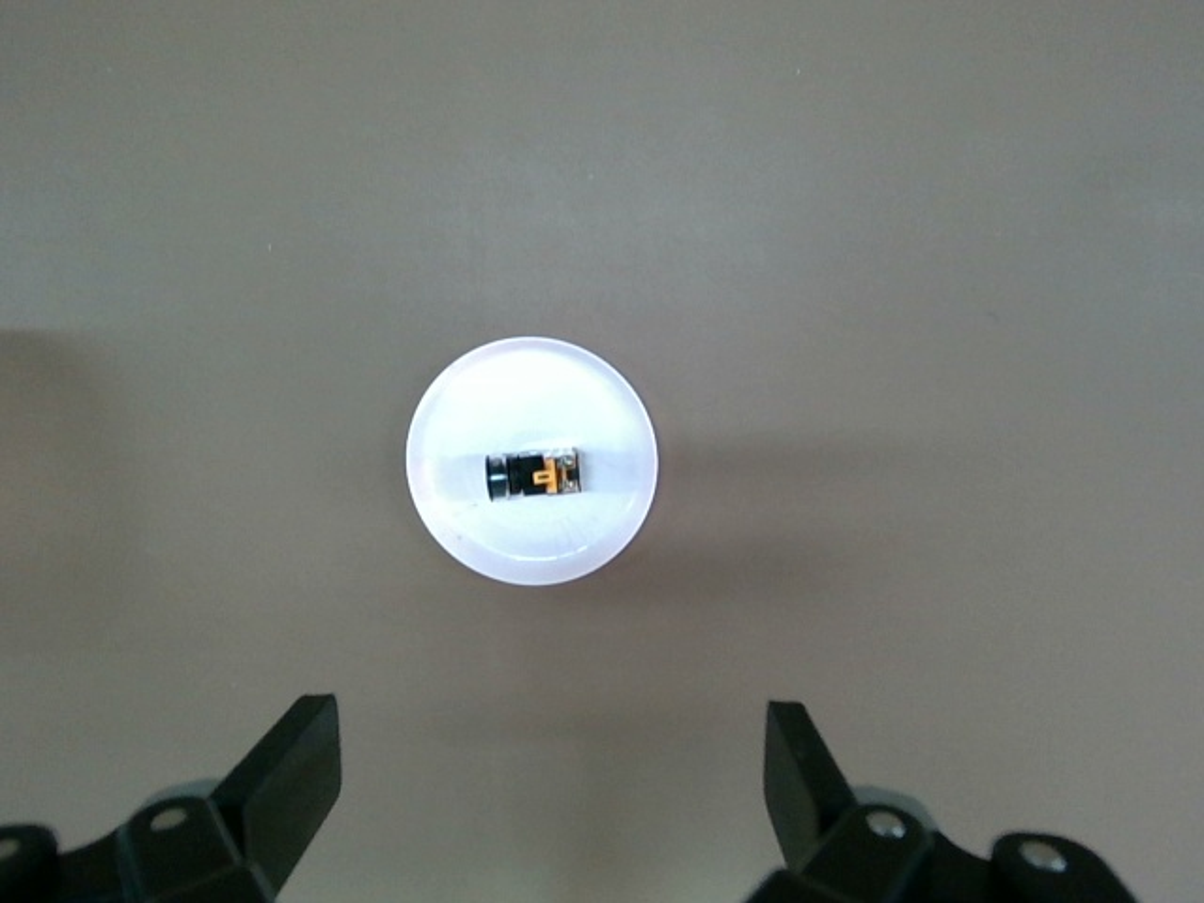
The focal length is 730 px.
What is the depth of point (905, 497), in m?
0.549
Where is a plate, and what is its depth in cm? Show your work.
Position in the image: (537, 546)
Edge pixels: (407, 461), (657, 461)
Span in the image = 657 - 407 = 250 px
True span ≈ 18.6 cm
Distance from the camera = focal length · true span / span in the image = 730 · 18.6 / 250 = 54.3 cm
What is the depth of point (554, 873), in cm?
61.2
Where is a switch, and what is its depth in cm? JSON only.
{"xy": [537, 476], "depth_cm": 51.8}
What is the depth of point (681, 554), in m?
0.562
